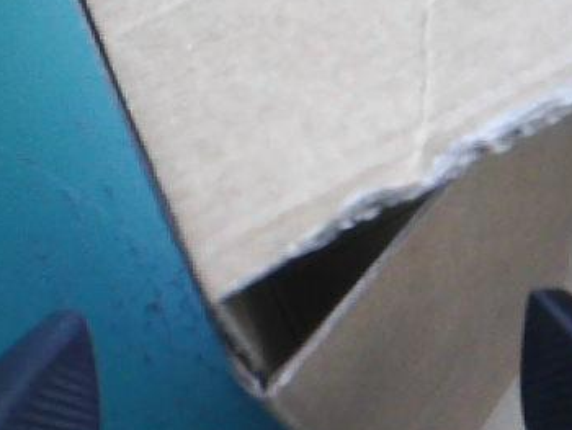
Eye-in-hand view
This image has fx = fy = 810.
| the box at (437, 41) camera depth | 13.3 centimetres |
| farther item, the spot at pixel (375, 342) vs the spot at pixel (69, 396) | the spot at pixel (375, 342) |
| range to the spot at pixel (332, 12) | 14.3 centimetres |
